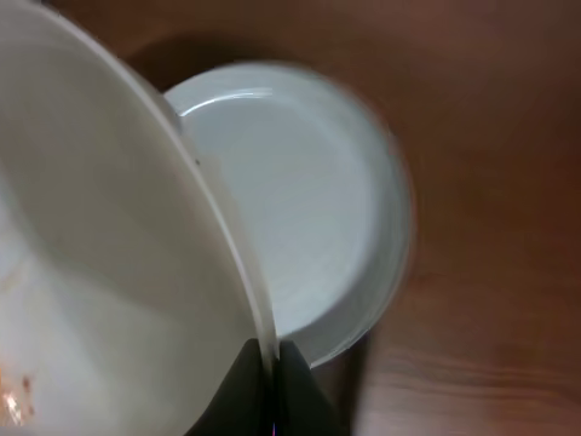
Q1. Which one is more distant from the lens: pixel (500, 96) or pixel (67, 268)?
A1. pixel (500, 96)

Q2. For this image, determine the depth of pixel (546, 156).
A2. 35.7cm

Q3. Estimate the camera's range to pixel (91, 198).
A3. 12.7cm

Q4. depth from camera for pixel (515, 137)
A4. 34.8cm

